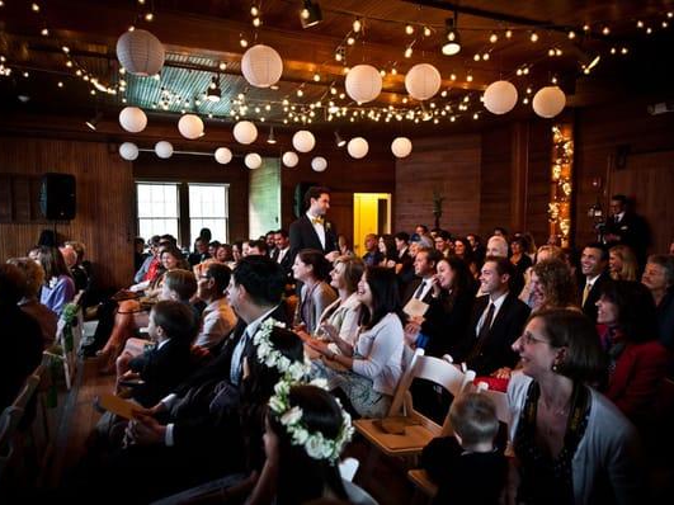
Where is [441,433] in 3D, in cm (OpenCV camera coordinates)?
(51, 89, 240)

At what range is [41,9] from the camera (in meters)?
4.42

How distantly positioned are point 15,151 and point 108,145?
60.7 inches

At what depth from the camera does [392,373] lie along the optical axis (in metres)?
2.75

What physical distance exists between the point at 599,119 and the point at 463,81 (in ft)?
11.3

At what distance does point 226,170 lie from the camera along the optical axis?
45.7 feet

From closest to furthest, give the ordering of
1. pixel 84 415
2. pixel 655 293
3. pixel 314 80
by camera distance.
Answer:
pixel 655 293, pixel 84 415, pixel 314 80

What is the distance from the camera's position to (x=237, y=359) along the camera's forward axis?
2.30 m

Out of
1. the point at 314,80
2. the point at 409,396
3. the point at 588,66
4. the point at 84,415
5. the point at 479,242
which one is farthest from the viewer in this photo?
the point at 479,242

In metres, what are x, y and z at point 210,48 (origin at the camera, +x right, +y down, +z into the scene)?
(-1.29, -2.07, 4.99)

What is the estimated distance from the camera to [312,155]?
457 inches

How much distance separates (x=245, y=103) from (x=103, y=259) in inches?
166

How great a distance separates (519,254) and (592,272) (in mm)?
2758

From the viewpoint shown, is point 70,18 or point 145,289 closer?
point 70,18

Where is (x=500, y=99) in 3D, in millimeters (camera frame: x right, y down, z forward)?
(1537, -1435, 4549)

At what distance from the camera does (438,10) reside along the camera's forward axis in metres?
4.74

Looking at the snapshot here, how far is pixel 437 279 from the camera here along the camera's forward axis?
4315 mm

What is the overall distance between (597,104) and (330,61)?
5263 millimetres

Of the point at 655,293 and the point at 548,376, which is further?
the point at 655,293

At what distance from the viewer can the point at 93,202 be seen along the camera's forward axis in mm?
9595

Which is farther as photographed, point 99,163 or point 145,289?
point 99,163

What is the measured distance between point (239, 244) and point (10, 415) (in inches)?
251

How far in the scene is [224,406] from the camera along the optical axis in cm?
205
